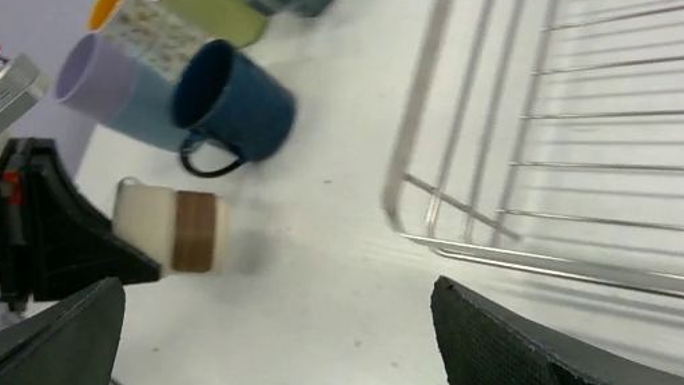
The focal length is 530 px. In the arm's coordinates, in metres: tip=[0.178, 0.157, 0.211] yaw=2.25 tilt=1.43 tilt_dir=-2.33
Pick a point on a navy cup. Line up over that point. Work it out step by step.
Navy cup: pixel (231, 104)
Spot straight below the gripper: (534, 379)
Error right in the picture: about -0.164 m
Error up in the picture: about 0.233 m
Picture right, in the arm's axes = (cos(yaw), sin(yaw)) = (cos(2.25), sin(2.25)) = (-0.628, 0.778)
Picture up, in the arm's axes = (-sin(yaw), cos(yaw)) = (-0.778, -0.628)
Move = error right * picture right + error up * picture up = -0.164 * (-0.628, 0.778) + 0.233 * (-0.778, -0.628) = (-0.078, -0.274) m
Target = tip + move = (0.178, 0.157) + (-0.078, -0.274) = (0.100, -0.117) m
Distance to move = sqrt((-0.078)^2 + (-0.274)^2) = 0.285 m
Lined up before moving (within 0.02 m)? 0.285 >= 0.02, so no
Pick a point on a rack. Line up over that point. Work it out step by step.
Rack: pixel (545, 138)
Spot straight below the gripper: (534, 379)
Error right in the picture: about 0.040 m
Error up in the picture: about 0.139 m
Picture right, in the arm's axes = (cos(yaw), sin(yaw)) = (cos(2.25), sin(2.25)) = (-0.628, 0.778)
Picture up, in the arm's axes = (-sin(yaw), cos(yaw)) = (-0.778, -0.628)
Move = error right * picture right + error up * picture up = 0.040 * (-0.628, 0.778) + 0.139 * (-0.778, -0.628) = (-0.133, -0.056) m
Target = tip + move = (0.178, 0.157) + (-0.133, -0.056) = (0.045, 0.101) m
Distance to move = sqrt((-0.133)^2 + (-0.056)^2) = 0.144 m
Lined up before moving (within 0.02 m)? 0.144 >= 0.02, so no
